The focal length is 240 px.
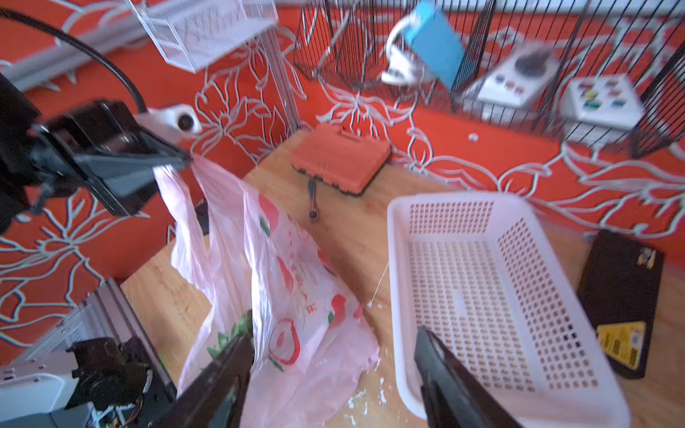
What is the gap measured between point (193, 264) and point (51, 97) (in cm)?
52.1

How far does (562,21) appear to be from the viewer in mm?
339

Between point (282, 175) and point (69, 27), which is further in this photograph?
point (282, 175)

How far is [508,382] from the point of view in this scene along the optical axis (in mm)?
393

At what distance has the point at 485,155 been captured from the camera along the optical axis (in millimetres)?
559

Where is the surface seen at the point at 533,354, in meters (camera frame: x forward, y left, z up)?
(0.405, -0.335, -0.230)

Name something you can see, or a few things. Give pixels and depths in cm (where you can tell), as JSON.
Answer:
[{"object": "white perforated basket", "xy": [482, 207], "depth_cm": 49.3}, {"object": "plastic bag", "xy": [296, 289]}]

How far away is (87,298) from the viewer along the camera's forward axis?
0.63 metres

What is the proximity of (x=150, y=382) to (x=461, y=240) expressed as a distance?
0.71 metres

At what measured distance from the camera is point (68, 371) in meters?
0.35

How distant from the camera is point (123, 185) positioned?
9.35 inches

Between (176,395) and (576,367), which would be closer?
(576,367)

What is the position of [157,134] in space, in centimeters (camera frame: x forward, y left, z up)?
(26.6, 19.7, 7.7)

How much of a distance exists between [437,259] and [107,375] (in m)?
0.63

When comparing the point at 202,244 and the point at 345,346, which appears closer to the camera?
the point at 202,244

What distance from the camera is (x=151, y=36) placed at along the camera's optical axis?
515 mm

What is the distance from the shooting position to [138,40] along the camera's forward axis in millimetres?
529

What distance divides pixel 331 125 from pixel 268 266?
648mm
